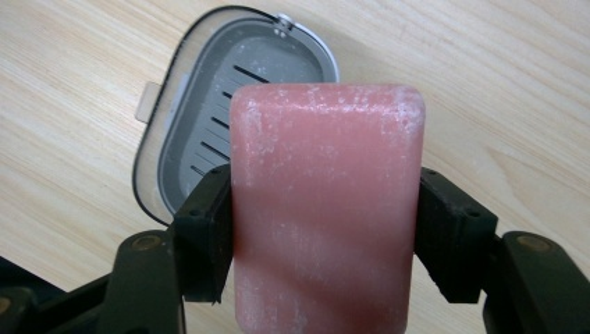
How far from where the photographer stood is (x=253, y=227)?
0.073m

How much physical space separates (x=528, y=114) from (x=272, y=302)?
0.208 m

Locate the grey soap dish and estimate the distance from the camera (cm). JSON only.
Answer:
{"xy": [173, 139], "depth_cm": 17.4}

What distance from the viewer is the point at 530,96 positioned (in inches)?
7.55

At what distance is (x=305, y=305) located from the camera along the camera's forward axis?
74mm

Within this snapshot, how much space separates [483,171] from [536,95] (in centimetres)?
5.7

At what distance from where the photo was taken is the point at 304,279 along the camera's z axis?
7.3cm

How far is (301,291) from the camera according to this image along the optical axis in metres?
0.074

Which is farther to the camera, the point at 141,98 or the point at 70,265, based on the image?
the point at 70,265

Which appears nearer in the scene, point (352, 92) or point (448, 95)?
point (352, 92)

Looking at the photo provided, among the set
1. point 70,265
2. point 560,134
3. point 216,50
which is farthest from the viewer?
point 70,265

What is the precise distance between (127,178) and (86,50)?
94 mm

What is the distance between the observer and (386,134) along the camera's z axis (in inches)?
2.58

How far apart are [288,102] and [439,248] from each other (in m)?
0.051

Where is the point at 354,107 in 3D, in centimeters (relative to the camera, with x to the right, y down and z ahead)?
(1.3, -1.3, 6.5)

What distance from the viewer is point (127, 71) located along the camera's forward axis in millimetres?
212

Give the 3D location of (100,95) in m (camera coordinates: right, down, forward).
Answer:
(-0.140, -0.051, 0.217)

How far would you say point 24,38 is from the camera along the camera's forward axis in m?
0.214
